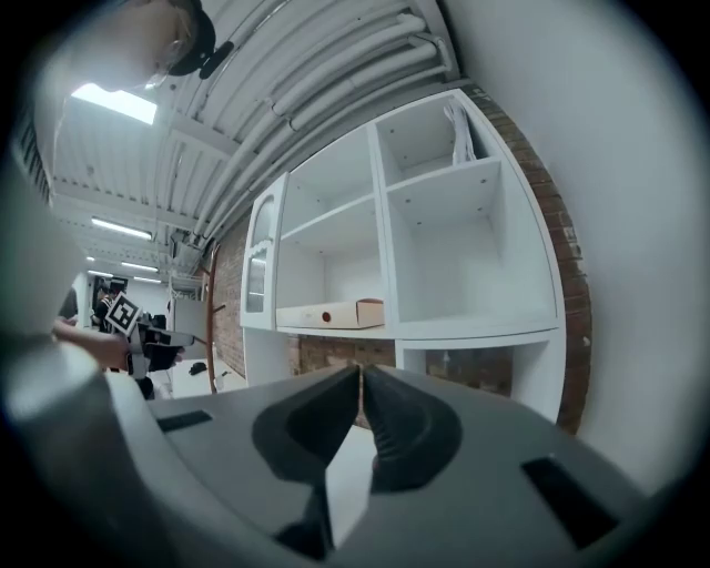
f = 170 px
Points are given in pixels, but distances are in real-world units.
Input: Measure the spot at pixel (255, 252) to the spot at pixel (418, 140), straight line.
Output: I get 76.6 centimeters.
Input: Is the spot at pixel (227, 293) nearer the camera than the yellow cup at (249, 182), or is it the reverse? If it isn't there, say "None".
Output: None
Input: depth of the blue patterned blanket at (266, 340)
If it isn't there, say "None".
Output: None
Input: Camera-to-white shelf at (478, 324) range? If it isn't there, say "None".
Output: Somewhere near 23.2 centimeters.
